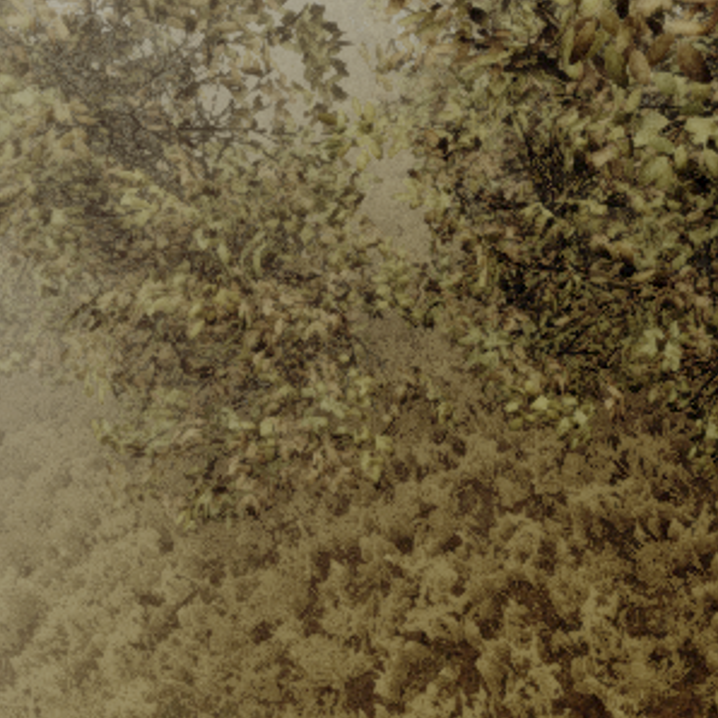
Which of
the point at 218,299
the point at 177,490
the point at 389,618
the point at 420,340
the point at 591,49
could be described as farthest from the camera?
the point at 420,340

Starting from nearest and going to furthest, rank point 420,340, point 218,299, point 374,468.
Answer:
point 218,299, point 374,468, point 420,340

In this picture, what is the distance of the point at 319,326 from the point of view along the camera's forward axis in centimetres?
616

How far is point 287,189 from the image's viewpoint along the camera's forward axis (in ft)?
21.2

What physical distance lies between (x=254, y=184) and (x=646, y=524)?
4778mm

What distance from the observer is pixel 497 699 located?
6975 millimetres

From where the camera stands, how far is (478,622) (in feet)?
24.8

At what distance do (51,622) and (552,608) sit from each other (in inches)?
204

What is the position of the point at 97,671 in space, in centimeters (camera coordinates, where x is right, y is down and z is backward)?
(-264, 304, -889)

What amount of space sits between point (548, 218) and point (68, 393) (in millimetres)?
9452

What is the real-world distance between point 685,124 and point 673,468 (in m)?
4.49

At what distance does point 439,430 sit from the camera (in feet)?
29.7

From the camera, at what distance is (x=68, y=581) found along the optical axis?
9567 millimetres

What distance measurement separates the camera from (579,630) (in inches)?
281

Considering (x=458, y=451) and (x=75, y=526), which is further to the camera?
(x=75, y=526)

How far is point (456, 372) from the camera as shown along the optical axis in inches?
367

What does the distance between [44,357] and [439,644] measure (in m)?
6.26

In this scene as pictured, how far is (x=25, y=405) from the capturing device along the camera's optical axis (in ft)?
40.8

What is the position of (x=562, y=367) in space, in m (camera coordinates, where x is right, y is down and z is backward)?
(1.43, 0.01, -5.42)

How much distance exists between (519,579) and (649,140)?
5.42 metres

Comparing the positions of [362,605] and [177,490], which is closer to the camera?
[362,605]

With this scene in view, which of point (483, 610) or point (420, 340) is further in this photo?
point (420, 340)

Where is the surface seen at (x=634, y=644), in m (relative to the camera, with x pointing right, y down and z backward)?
(2.17, 2.12, -6.46)
